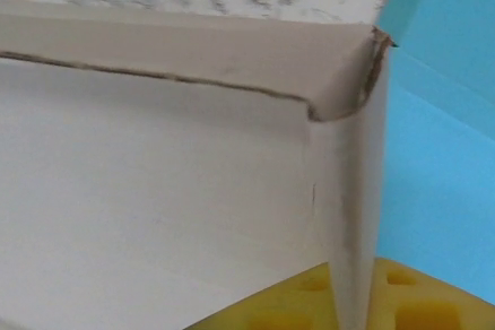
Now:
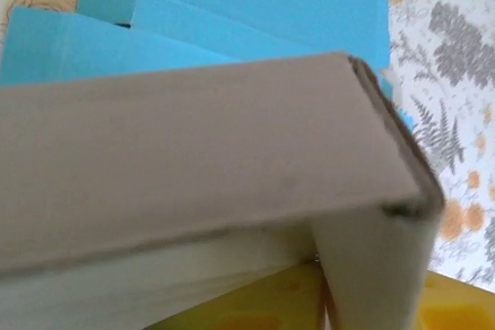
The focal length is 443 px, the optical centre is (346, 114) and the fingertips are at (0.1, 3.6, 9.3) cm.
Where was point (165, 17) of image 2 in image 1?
[408, 73]
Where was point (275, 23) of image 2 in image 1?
out of view
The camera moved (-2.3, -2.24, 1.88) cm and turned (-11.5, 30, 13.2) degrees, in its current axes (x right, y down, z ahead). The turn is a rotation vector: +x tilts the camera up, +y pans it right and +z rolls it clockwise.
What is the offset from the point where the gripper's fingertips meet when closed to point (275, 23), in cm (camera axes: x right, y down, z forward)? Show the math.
Match in image 1: out of view, so can't triangulate
Depth by eye ≈ 31.6 cm
Right of the camera = (x - centre x) * depth / focal length = (275 - 346) * 31.6 / 443 = -5.1 cm
Down from the camera = (y - centre y) * depth / focal length = (23 - 114) * 31.6 / 443 = -6.5 cm
From the fingertips = (right, down, depth) - fingertips = (-5.1, -6.5, 31.6) - (0.1, 3.6, 9.3) = (-5.2, -10.1, 22.3) cm
Between the fingers? no
